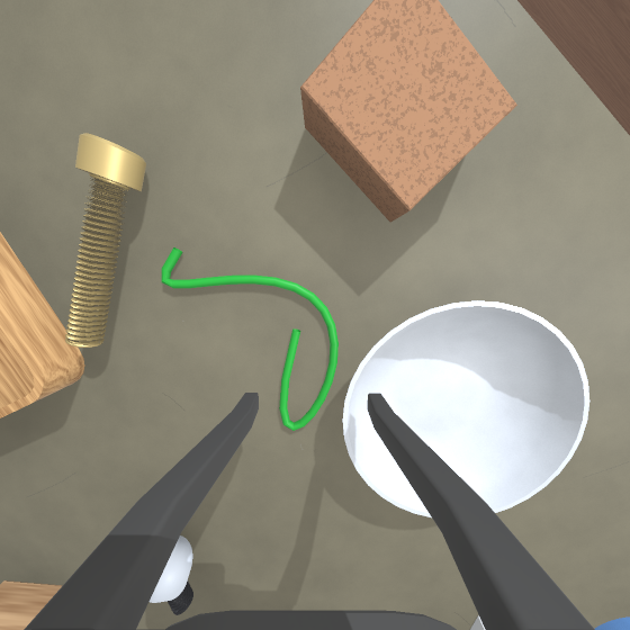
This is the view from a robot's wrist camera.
<question>Find the distance between the box located at (402, 101) and the camera. Measure in cm.</question>
<answer>12.0 centimetres, roughly.</answer>
<question>For this image, determine the depth of the bowl located at (473, 401). Measure in cm.</question>
<answer>Somewhere near 18.6 centimetres.</answer>
<question>What distance separates the bulb located at (176, 578) from the camera, in cm?</question>
<answer>19.2 centimetres, roughly.</answer>
<question>Find the distance between the spot at pixel (367, 53) and the camera. Measure in cm.</question>
<answer>Somewhere near 11.7 centimetres.</answer>
